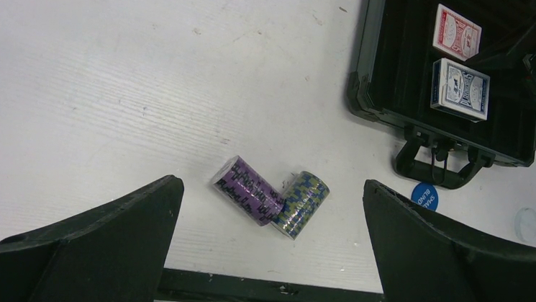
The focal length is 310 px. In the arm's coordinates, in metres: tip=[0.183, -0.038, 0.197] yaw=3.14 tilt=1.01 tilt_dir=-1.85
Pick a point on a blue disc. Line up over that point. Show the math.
Blue disc: pixel (424, 196)
Spot straight below the gripper: (204, 177)
Gap right in the image ≈ 0.304 m
Gap up in the image ≈ -0.028 m
Image right, in the arm's axes = (cos(yaw), sin(yaw)) = (cos(3.14), sin(3.14)) = (-1.000, 0.002)
Image up, in the arm's axes = (-sin(yaw), cos(yaw)) = (-0.002, -1.000)
Move = gap right · image right + gap up · image up = 0.304 · (-1.000, 0.002) + (-0.028) · (-0.002, -1.000) = (-0.304, 0.029) m
New position = tip + move = (0.183, -0.038) + (-0.304, 0.029) = (-0.121, -0.009) m
Length of the move = √((-0.304)² + 0.029²) = 0.305 m
Lined up to begin with (within 0.02 m)? 0.305 ≥ 0.02, so no
